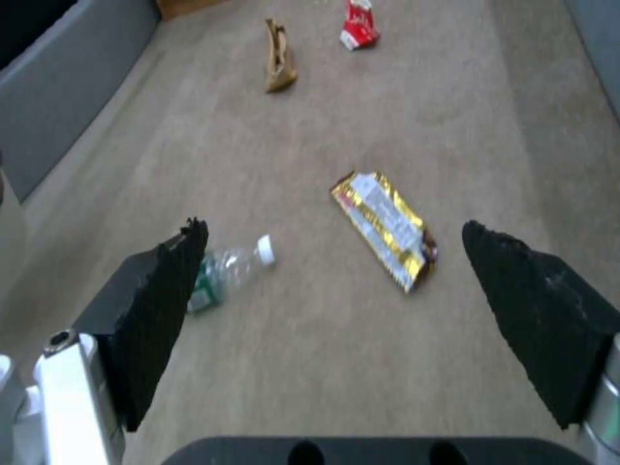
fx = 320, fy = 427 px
Prompt: Tell me how far into the scene the wrapper at column 387, row 229 sits, measured from the camera.
Response: I'd say 43.7 centimeters.

Prompt: For the bottle at column 229, row 270 and the spot at column 84, row 221, which is farther from the camera?
Response: It's the spot at column 84, row 221.

Prompt: How far from the camera would you say the spot at column 110, row 185 is?
Response: Estimated at 72.5 centimeters.

Prompt: I need to know which is nearer the camera, the spot at column 350, row 68 or the spot at column 240, row 381.
Response: The nearer one is the spot at column 240, row 381.

Prompt: So how far away from us is the spot at column 248, row 383 in this picture?
Response: It's roughly 39.6 centimeters from the lens.

Prompt: Camera distance of the spot at column 557, row 117?
Response: About 46.1 centimeters from the camera.

